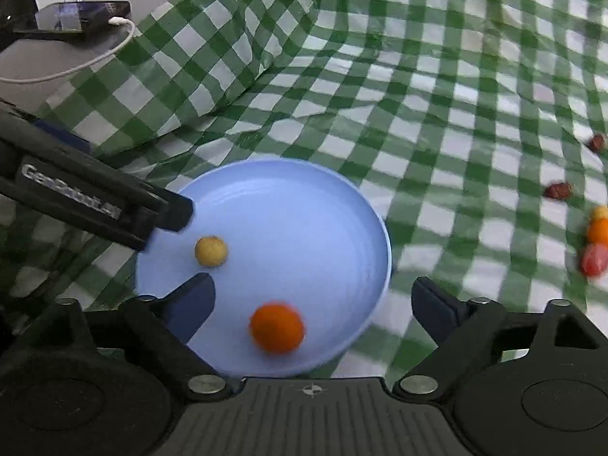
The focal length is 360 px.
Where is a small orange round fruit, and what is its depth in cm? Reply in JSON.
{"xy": [277, 328], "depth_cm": 21.9}
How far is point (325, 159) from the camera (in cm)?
37.2
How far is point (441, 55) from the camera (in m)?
0.493
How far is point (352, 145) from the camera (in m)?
0.387
